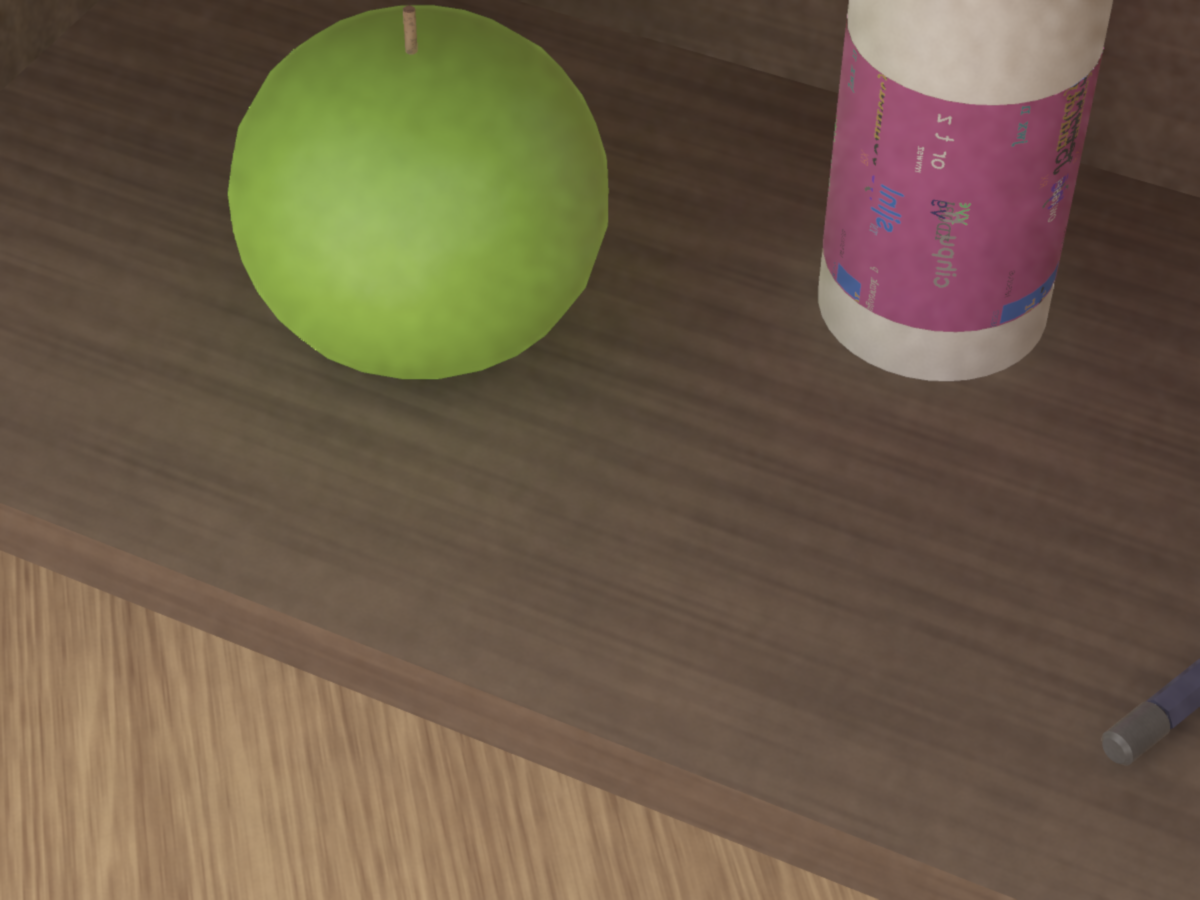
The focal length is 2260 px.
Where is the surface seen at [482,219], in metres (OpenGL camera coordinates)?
(-0.024, 0.046, -0.453)

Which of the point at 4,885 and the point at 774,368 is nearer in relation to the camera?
the point at 4,885

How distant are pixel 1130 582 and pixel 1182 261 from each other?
0.341 feet

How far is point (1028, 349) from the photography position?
0.510m

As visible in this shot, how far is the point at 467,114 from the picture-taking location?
1.491 ft

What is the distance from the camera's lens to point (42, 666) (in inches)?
18.43

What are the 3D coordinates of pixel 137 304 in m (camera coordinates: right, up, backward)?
(-0.106, 0.033, -0.520)

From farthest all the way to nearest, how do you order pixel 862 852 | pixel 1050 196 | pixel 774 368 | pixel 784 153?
1. pixel 784 153
2. pixel 774 368
3. pixel 1050 196
4. pixel 862 852

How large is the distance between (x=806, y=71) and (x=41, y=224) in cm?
19.5

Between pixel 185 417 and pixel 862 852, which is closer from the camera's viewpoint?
pixel 862 852

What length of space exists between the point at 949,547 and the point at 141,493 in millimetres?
170

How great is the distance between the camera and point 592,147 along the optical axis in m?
0.475

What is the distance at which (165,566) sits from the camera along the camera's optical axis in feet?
1.525

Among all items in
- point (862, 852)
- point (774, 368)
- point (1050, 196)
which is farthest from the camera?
point (774, 368)

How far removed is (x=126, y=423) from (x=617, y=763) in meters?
0.137

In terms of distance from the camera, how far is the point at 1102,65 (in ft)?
1.764

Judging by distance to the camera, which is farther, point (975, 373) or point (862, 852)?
point (975, 373)

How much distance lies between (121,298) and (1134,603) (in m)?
0.237

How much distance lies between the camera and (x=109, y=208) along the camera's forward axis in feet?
1.783

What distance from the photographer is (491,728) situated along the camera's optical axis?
0.451m

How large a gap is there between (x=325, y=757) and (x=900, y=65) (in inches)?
7.08

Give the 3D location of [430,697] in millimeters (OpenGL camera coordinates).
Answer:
(-34, -50, -453)

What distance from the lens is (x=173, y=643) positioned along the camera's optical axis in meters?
0.473
